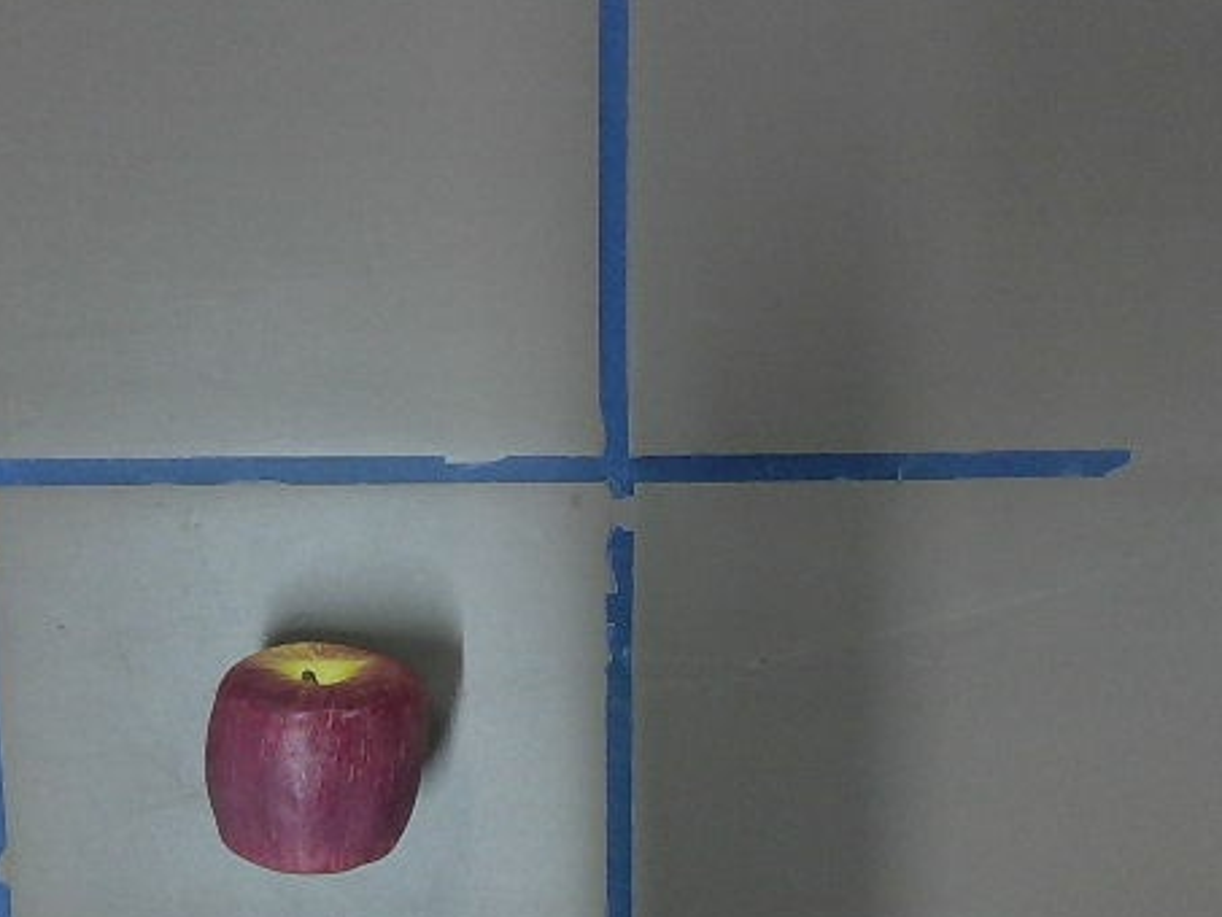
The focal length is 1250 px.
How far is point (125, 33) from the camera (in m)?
0.436
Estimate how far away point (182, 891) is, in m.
0.487
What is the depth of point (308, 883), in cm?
48.6
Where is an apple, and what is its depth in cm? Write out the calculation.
Location: (319, 726)
Edge pixels: (316, 643), (316, 872)
Size in pixels = 872 - 643 = 229 px
True size ≈ 8.1 cm
Distance = focal length * true size / size in pixels = 1250 * 8.1 / 229 = 44.2 cm
